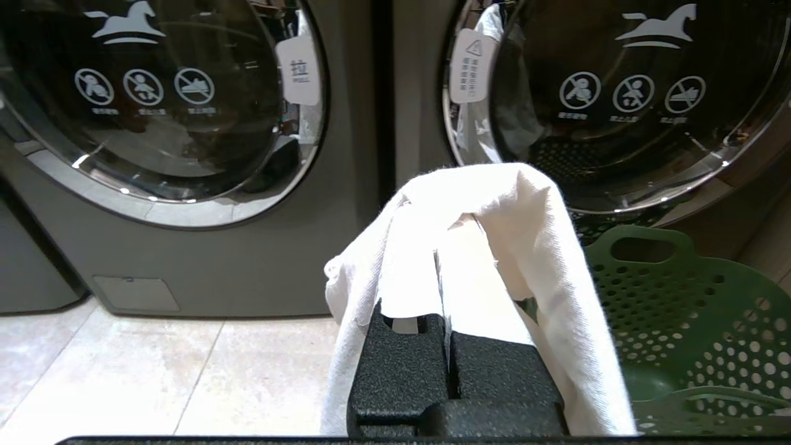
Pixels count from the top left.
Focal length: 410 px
Question: Would panning the wrist camera slightly right bring the green laundry basket at (x=696, y=311) nearer the image centre?
Answer: yes

Question: Would a person facing the camera need to reach to their right to get the green laundry basket at (x=696, y=311)?
Answer: no

